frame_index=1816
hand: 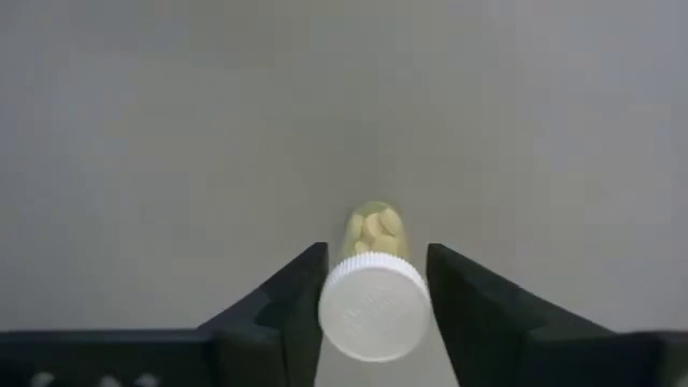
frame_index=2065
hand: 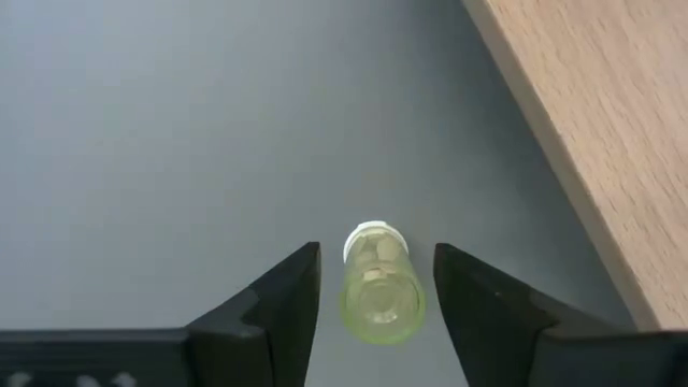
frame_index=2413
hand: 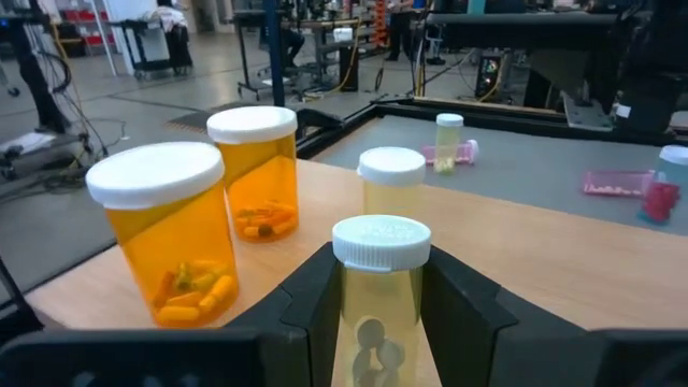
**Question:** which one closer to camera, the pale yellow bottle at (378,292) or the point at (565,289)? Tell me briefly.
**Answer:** Should be the pale yellow bottle at (378,292).

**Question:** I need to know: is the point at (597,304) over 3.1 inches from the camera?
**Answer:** yes

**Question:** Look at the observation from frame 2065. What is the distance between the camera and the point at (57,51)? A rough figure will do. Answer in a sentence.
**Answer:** The camera is 6 inches from the point at (57,51).

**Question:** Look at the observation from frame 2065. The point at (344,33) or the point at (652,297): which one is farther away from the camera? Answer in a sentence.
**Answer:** The point at (344,33) is the farther one.

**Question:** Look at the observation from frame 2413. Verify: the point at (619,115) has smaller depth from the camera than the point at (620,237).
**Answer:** no

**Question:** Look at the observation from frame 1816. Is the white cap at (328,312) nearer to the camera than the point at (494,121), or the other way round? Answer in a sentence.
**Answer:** The white cap at (328,312) is nearer.

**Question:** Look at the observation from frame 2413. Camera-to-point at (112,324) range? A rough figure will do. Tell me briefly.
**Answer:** Approximately 6 inches.

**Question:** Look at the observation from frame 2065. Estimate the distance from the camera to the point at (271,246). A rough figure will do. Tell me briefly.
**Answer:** Depth: 6 inches.

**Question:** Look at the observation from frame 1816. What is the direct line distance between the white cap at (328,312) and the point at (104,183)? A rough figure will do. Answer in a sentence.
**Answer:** My estimate is 5 inches.

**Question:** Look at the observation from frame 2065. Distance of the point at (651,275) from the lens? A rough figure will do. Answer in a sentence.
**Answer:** It's about 4 inches away.

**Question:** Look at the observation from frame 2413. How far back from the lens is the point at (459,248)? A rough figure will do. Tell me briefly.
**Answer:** 8 inches or so.

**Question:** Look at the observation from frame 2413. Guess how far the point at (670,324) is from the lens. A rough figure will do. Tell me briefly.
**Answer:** Roughly 6 inches from the viewpoint.

